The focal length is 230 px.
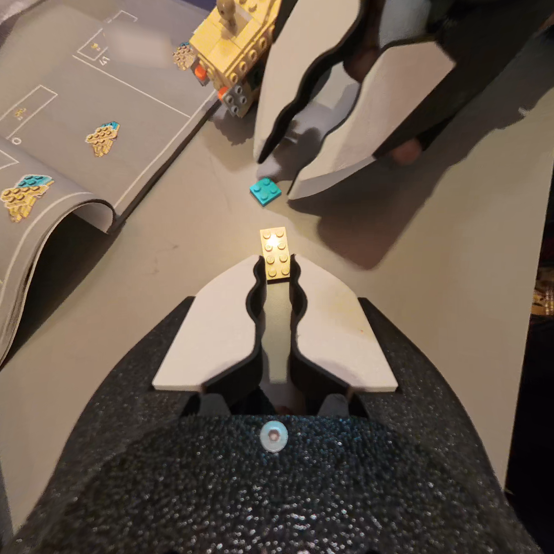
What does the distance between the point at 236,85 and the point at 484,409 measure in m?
0.239

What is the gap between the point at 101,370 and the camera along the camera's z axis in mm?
136

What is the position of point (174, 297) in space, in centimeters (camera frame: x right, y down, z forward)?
(-6.4, 1.3, 14.6)

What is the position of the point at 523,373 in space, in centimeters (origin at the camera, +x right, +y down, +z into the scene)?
(17.1, 6.7, 16.2)

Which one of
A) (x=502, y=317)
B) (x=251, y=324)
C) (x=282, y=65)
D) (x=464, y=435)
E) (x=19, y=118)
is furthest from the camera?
(x=19, y=118)

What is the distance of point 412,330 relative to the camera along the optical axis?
14.2cm

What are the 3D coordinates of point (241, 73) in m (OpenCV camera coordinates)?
(-0.021, -0.121, 0.139)

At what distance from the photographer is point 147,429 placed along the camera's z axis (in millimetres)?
53

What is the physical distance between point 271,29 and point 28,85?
0.198m

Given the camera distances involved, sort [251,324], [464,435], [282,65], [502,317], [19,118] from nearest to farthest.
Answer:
[464,435], [251,324], [282,65], [502,317], [19,118]

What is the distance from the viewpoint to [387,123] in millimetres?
108

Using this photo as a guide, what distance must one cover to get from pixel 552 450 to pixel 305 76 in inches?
11.00

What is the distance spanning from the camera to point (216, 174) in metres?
0.167

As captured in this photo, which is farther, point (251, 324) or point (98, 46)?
point (98, 46)

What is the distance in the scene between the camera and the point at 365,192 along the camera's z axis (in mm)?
164

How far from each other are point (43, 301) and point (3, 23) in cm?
25.1

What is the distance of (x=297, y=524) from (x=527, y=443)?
0.747 feet

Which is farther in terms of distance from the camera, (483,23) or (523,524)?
(523,524)

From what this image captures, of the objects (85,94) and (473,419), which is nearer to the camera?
(473,419)

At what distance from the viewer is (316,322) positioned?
8.2 centimetres

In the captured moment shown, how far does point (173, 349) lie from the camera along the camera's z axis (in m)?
0.072

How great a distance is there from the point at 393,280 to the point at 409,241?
0.030 m

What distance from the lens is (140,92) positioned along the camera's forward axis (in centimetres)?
17.9
